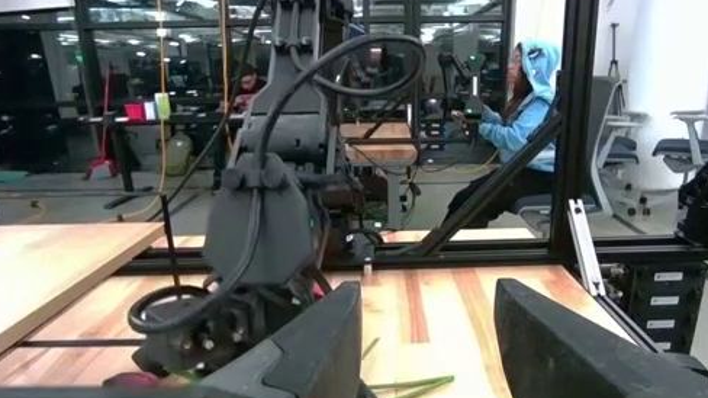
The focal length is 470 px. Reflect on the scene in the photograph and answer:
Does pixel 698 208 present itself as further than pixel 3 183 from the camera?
No

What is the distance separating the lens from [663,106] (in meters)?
3.61

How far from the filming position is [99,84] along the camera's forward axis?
4793mm

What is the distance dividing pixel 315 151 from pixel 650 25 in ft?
13.87

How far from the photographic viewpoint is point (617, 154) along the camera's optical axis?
11.929 ft

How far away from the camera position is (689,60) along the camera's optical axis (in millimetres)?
3538

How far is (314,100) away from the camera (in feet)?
1.22

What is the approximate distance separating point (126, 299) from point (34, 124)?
16.635 feet

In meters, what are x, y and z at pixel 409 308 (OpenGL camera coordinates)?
(0.075, -0.146, -0.615)

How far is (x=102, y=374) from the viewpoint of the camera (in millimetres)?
508

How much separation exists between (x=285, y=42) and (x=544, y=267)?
53.1 centimetres

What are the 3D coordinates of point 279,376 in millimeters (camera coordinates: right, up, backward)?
(-10, -24, -62)

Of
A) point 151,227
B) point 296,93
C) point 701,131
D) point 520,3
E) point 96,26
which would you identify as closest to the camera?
point 296,93

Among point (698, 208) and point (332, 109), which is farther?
point (698, 208)

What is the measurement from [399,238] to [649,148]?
3676 millimetres

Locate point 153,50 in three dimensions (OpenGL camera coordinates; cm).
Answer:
(-191.4, 142.1, -470.8)

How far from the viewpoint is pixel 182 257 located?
2.625 ft

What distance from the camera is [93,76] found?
4.77m

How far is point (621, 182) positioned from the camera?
12.368ft

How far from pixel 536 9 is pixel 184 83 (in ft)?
11.09

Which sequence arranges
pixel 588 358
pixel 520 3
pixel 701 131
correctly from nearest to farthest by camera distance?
1. pixel 588 358
2. pixel 701 131
3. pixel 520 3

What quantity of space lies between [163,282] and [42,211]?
13.527 ft

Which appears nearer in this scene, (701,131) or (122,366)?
(122,366)
